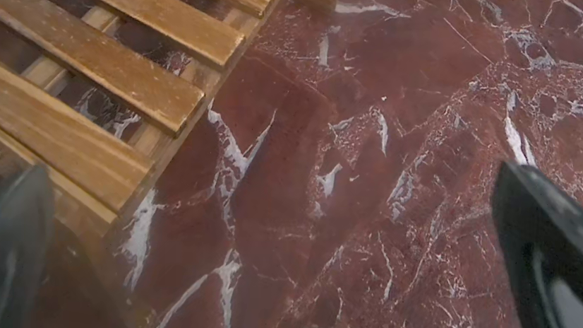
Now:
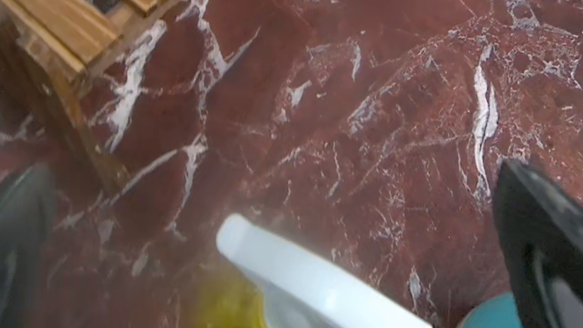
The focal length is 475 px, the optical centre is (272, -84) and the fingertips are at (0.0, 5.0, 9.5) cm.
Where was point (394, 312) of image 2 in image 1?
out of view
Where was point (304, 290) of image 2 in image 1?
out of view
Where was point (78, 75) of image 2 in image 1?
[110, 228]
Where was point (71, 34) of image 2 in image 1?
[95, 176]
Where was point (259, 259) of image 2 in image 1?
out of view
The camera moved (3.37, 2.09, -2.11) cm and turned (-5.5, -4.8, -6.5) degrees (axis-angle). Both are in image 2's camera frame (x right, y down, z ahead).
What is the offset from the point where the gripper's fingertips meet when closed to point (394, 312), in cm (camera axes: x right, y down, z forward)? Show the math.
Match in image 1: out of view, so can't triangulate
Depth ≈ 14.9 cm
Right of the camera ≈ 3.8 cm
Down from the camera ≈ 11.7 cm
From the fingertips = (right, down, depth) − fingertips = (3.8, 11.7, 14.9) − (0.0, 5.0, 9.5) = (3.8, 6.7, 5.4) cm
Between the fingers? no
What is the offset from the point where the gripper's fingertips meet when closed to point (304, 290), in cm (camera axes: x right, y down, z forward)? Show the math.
Match in image 1: out of view, so can't triangulate
Depth ≈ 15.8 cm
Right of the camera ≈ 1.1 cm
Down from the camera ≈ 11.7 cm
From the fingertips = (right, down, depth) − fingertips = (1.1, 11.7, 15.8) − (0.0, 5.0, 9.5) = (1.1, 6.7, 6.3) cm
Between the fingers? no
